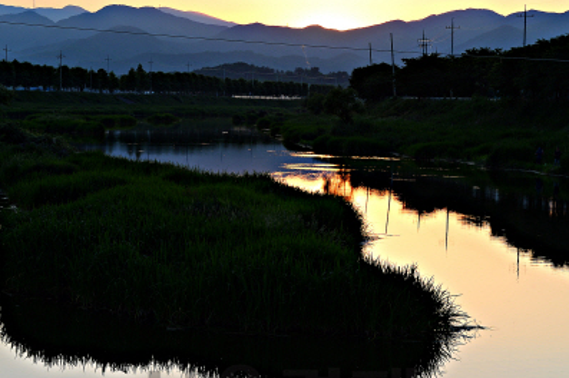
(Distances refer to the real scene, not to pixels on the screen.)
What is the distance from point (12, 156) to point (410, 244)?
25405 mm

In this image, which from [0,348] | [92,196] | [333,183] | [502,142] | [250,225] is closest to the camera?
[0,348]

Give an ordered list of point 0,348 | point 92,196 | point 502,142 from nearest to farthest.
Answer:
point 0,348 → point 92,196 → point 502,142

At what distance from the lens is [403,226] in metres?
30.6

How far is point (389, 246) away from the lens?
2607 centimetres

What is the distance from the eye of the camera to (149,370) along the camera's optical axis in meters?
13.8

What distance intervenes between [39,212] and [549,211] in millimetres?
23875

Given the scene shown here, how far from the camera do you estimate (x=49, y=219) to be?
65.3 ft

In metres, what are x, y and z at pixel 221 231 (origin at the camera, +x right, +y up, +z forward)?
(-1.70, -1.13, 19.26)

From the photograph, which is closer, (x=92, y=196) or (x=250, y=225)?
(x=250, y=225)

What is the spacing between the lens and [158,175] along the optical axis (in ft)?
109

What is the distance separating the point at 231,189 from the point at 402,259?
24.4ft

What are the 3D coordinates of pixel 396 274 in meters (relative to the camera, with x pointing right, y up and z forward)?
(2.60, -1.98, 16.81)

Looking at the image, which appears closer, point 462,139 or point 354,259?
point 354,259

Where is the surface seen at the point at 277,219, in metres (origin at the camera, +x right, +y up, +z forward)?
(-0.22, -0.91, 21.26)

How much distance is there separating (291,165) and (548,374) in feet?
141

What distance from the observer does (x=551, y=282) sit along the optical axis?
21643 millimetres

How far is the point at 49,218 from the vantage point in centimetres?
2065

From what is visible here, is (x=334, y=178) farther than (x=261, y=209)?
Yes

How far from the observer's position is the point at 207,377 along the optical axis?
13412 millimetres

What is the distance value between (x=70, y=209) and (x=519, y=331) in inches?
526

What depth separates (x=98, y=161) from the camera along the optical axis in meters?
40.2

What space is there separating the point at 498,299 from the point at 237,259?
793 centimetres
